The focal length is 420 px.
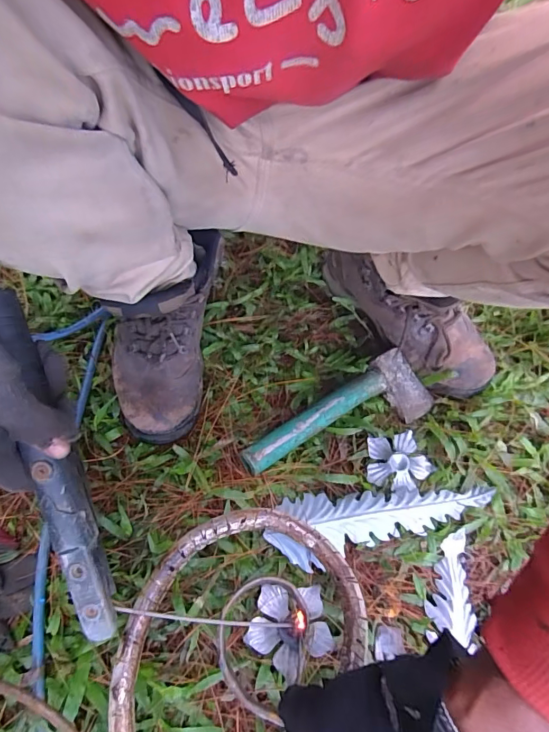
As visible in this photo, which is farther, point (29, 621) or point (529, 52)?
point (29, 621)

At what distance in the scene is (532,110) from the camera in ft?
0.926

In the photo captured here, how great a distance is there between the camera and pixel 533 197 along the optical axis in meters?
0.286

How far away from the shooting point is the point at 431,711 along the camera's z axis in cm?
18.9

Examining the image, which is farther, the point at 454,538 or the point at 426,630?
the point at 454,538

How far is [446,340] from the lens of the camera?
562 mm

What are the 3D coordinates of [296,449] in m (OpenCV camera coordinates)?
(0.024, 0.108, 0.514)

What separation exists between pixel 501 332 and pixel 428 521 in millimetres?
311

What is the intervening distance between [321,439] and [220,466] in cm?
13.3

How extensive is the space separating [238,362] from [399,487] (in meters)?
0.250

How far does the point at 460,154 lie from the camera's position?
1.022 feet

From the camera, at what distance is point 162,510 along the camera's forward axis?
43.6 cm

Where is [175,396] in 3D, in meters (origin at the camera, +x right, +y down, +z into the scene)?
(-0.116, 0.040, 0.473)

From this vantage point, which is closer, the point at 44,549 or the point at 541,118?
the point at 541,118

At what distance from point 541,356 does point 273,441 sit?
1.299 ft

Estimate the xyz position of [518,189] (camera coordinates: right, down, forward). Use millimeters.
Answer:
(143, -102, 291)

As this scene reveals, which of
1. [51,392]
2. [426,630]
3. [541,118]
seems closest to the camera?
[541,118]

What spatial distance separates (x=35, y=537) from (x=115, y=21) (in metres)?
0.433

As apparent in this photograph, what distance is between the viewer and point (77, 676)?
32.8 cm

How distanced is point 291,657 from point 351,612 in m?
0.069

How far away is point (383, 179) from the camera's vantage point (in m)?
0.352

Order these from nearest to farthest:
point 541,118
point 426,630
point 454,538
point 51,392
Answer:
point 541,118
point 51,392
point 426,630
point 454,538

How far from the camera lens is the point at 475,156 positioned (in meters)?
0.305
